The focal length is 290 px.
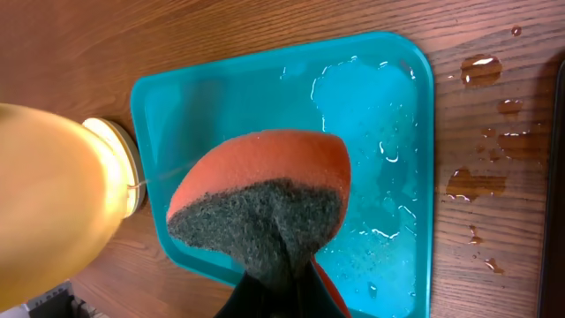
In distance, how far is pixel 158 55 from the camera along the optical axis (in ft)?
1.311

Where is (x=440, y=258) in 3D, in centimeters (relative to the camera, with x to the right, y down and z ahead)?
(14.7, 9.2, 25.9)

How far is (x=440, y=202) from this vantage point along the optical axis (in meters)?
0.248

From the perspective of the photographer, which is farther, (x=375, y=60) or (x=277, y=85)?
(x=277, y=85)

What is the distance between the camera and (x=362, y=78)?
257mm

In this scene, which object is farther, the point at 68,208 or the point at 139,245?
the point at 139,245

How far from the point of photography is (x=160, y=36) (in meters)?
0.389

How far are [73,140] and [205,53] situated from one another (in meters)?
0.176

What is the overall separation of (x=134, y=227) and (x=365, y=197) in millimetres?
462

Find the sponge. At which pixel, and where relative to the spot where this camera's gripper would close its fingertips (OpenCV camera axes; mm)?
(264,177), offset (-4, -30, -24)

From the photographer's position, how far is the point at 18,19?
60.8cm

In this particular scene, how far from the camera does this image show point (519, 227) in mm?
222

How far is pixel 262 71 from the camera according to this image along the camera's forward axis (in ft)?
1.021

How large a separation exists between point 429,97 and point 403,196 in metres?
0.090

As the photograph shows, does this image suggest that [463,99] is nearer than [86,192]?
Yes

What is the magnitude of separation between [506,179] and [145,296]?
0.651 meters

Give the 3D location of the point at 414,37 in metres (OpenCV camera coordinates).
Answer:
(0.109, -0.097, 0.230)

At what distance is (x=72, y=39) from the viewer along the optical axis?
1.680ft
